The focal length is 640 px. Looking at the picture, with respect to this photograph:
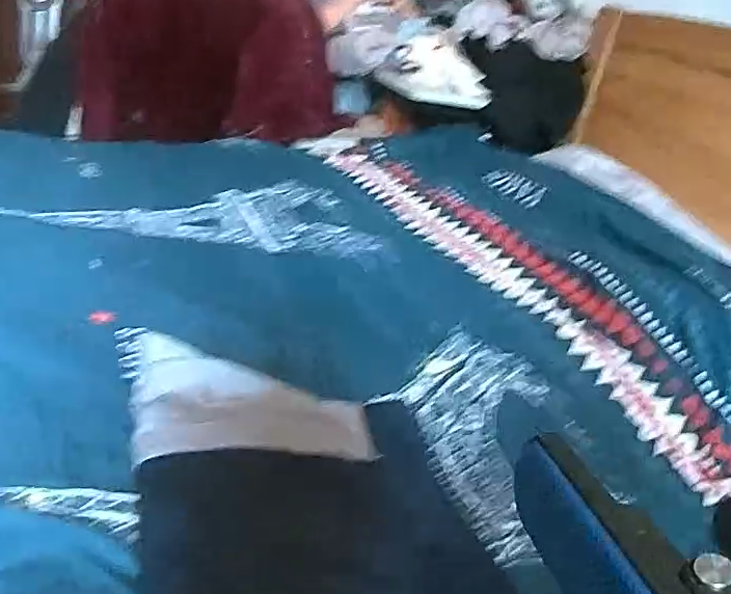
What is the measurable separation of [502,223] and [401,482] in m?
0.701

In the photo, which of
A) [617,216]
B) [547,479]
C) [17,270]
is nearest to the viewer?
[547,479]

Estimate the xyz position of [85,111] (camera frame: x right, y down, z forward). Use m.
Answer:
(-0.739, -0.497, 1.542)

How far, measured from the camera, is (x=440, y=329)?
0.783m

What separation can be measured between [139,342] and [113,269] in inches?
7.14

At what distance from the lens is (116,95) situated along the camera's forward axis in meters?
1.537

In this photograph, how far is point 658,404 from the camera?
2.332 feet

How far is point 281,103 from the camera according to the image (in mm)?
1577

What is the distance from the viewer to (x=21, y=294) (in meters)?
0.684

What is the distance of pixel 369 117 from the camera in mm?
1781

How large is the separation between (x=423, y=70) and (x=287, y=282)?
104.0cm

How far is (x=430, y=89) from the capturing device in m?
1.628

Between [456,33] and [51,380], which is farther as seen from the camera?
[456,33]

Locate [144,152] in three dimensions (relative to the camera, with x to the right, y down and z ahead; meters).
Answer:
(-0.464, -0.308, 1.275)

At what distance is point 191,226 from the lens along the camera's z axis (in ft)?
3.191

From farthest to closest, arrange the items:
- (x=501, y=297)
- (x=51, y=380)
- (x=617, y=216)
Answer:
(x=617, y=216) > (x=501, y=297) > (x=51, y=380)

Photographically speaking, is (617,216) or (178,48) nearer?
(617,216)

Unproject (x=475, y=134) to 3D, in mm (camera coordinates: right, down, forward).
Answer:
(286, -405, 1575)

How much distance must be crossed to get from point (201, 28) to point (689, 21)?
4.060ft

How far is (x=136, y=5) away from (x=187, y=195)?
0.726 metres

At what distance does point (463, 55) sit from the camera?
1654 mm

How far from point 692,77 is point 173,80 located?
1301 millimetres

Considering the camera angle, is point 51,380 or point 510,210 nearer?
point 51,380
